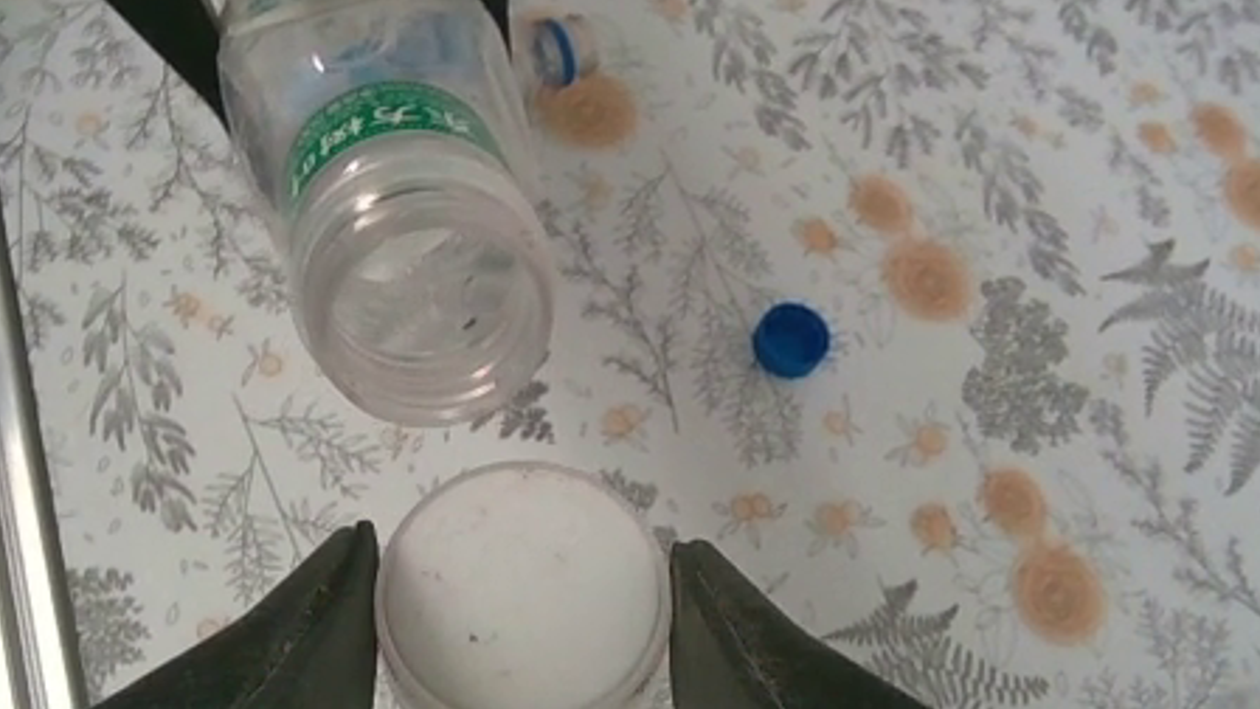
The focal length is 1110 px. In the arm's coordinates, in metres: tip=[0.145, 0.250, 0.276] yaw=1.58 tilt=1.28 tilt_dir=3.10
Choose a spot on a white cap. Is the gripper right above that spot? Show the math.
White cap: at (521, 600)
Going straight down, the gripper lands at: (526, 559)
Offset right in the image ≈ 0.000 m
Offset up in the image ≈ -0.005 m
Image right, in the arm's axes = (cos(yaw), sin(yaw)) = (cos(1.58), sin(1.58)) = (-0.009, 1.000)
Image up, in the arm's axes = (-sin(yaw), cos(yaw)) = (-1.000, -0.009)
Move = offset right * image right + offset up * image up = 0.000 * (-0.009, 1.000) + (-0.005) * (-1.000, -0.009) = (0.005, 0.000) m
Target = tip + move = (0.145, 0.250) + (0.005, 0.000) = (0.150, 0.250) m
Distance to move = sqrt(0.005^2 + 0.000^2) = 0.005 m
Lined up (within 0.02 m)? 0.005 < 0.02, so yes
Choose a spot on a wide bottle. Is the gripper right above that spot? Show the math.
Wide bottle: at (389, 201)
Going straight down, the gripper lands at: (526, 559)
Offset right in the image ≈ -0.021 m
Offset up in the image ≈ 0.057 m
Image right, in the arm's axes = (cos(yaw), sin(yaw)) = (cos(1.58), sin(1.58)) = (-0.009, 1.000)
Image up, in the arm's axes = (-sin(yaw), cos(yaw)) = (-1.000, -0.009)
Move = offset right * image right + offset up * image up = -0.021 * (-0.009, 1.000) + 0.057 * (-1.000, -0.009) = (-0.057, -0.022) m
Target = tip + move = (0.145, 0.250) + (-0.057, -0.022) = (0.088, 0.228) m
Distance to move = sqrt((-0.057)^2 + (-0.022)^2) = 0.061 m
Lined up (within 0.02 m)? 0.061 >= 0.02, so no
